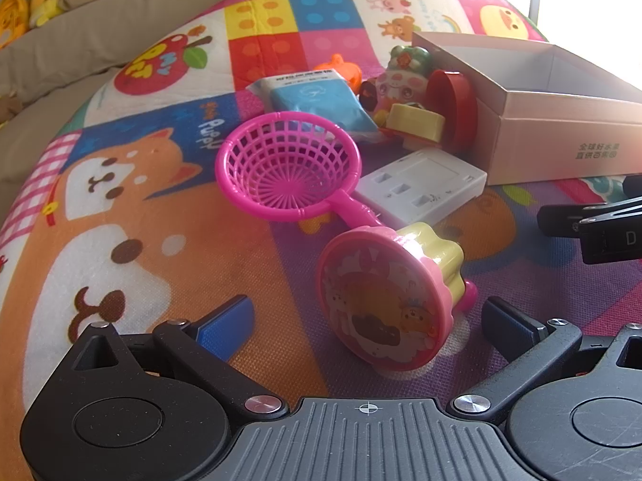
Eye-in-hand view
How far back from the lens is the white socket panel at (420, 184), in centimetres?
20.1cm
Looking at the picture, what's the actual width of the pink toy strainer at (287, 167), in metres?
0.082m
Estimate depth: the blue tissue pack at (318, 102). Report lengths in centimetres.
23.8cm
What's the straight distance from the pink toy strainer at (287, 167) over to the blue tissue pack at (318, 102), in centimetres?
5.5cm
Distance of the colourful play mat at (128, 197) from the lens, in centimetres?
22.1cm
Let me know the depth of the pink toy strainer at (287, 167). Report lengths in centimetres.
21.9cm
